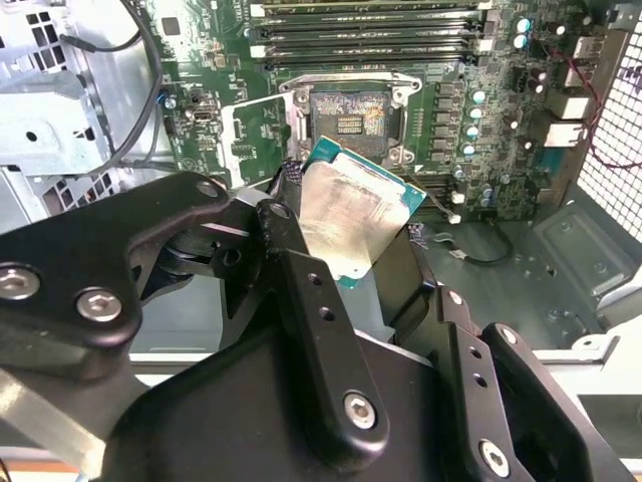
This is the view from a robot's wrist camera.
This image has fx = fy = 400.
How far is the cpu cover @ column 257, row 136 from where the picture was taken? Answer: 31.0 centimetres
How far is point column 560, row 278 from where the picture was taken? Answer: 26.4 centimetres
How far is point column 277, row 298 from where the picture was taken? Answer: 8.6 centimetres
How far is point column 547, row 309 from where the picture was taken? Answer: 26.4 centimetres
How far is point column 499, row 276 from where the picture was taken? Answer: 29.7 centimetres
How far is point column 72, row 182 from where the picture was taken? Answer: 29.1 centimetres
